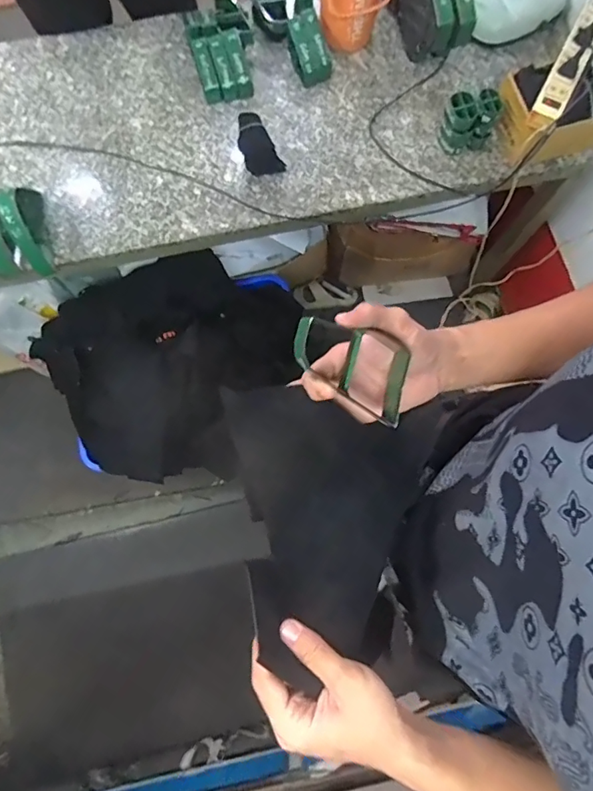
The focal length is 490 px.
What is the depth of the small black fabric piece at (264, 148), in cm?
100.5
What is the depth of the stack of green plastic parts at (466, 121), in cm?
100.8
